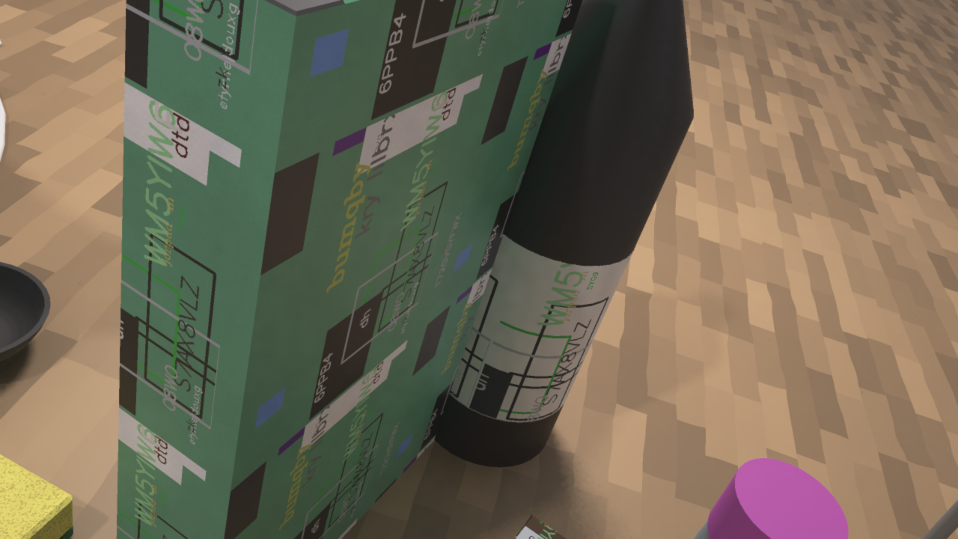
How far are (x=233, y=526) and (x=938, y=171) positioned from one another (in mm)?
1103

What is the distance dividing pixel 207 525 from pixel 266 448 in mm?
39

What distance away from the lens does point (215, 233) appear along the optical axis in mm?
236

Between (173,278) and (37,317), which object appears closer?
(173,278)

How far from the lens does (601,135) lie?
0.376 m

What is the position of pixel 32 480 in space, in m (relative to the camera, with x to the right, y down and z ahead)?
(-0.206, 0.097, 0.387)

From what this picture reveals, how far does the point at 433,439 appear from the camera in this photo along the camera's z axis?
19.97 inches

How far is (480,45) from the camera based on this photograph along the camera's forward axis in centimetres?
28.5

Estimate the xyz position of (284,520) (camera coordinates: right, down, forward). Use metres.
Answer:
(-0.081, 0.105, 0.350)

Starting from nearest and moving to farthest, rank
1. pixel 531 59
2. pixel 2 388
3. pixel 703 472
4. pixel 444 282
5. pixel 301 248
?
pixel 301 248 < pixel 531 59 < pixel 444 282 < pixel 2 388 < pixel 703 472

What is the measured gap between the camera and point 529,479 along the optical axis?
1.657 feet

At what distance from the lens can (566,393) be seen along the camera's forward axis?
493mm

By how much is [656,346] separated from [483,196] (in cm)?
32.3

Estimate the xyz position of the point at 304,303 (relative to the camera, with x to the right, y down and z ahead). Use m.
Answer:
(-0.055, 0.011, 0.266)

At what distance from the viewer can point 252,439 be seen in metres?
0.283

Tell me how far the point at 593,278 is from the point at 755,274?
0.401 m

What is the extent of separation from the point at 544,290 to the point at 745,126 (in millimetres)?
738

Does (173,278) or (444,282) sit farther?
(444,282)

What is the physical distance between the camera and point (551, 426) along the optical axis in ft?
1.671

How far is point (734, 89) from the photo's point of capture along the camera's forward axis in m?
1.176

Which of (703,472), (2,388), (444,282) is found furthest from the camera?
(703,472)

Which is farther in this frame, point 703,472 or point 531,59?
point 703,472

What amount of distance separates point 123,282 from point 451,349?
0.670 ft
